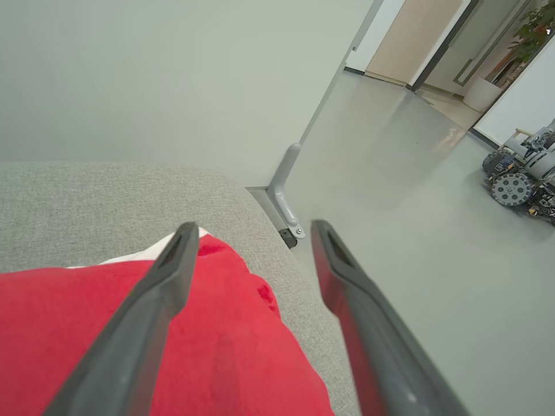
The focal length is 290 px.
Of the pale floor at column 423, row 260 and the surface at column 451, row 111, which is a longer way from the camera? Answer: The surface at column 451, row 111
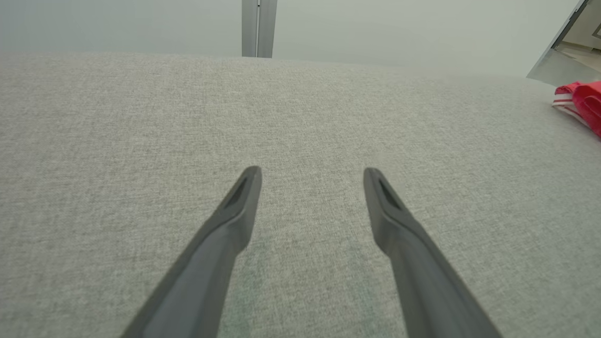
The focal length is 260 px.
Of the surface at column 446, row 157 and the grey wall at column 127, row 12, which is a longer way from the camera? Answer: The grey wall at column 127, row 12
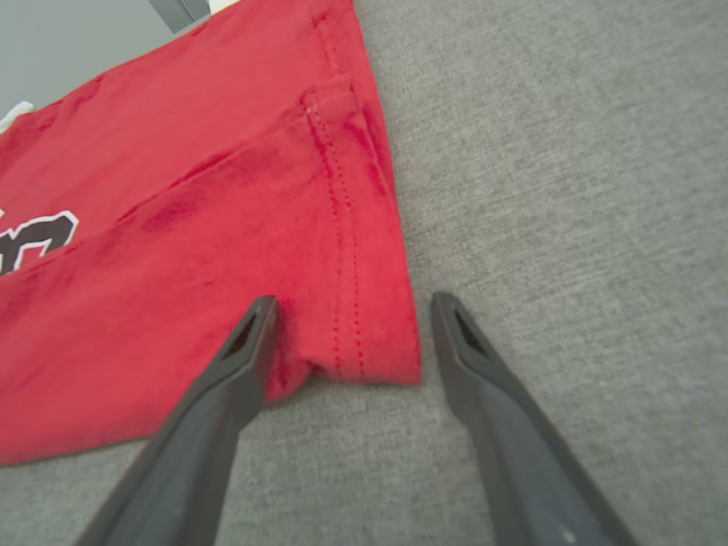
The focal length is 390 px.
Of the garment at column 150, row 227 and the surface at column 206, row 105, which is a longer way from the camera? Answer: The surface at column 206, row 105
